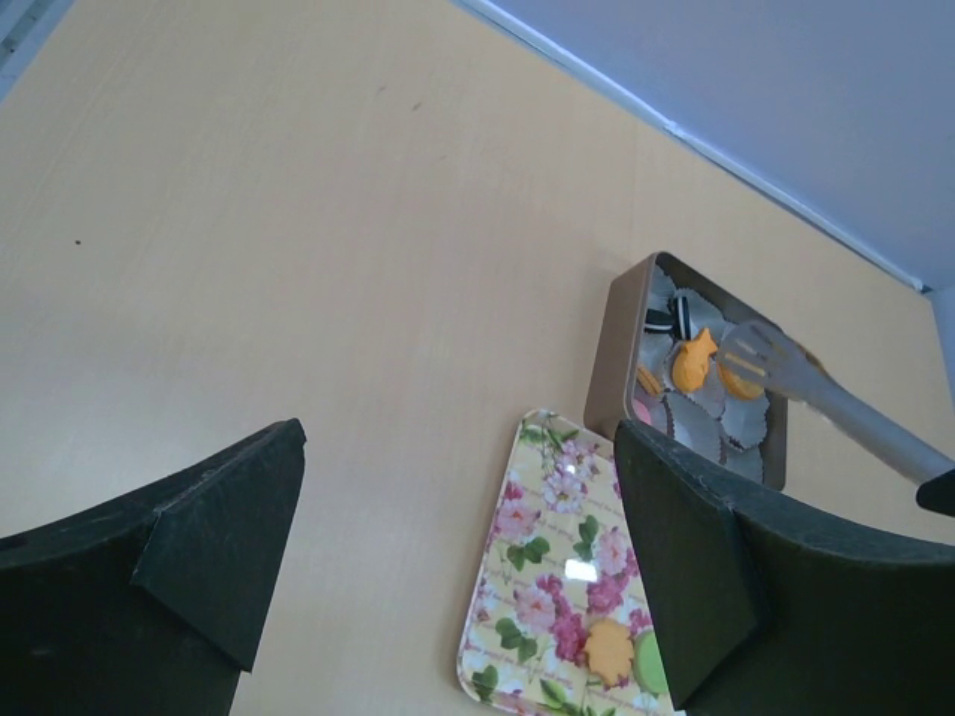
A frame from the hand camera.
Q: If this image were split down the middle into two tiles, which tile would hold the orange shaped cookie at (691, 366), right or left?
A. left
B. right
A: B.
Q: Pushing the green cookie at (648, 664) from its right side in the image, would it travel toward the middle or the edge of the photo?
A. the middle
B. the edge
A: A.
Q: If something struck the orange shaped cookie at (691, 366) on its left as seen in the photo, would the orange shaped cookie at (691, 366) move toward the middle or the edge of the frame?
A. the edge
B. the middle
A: A.
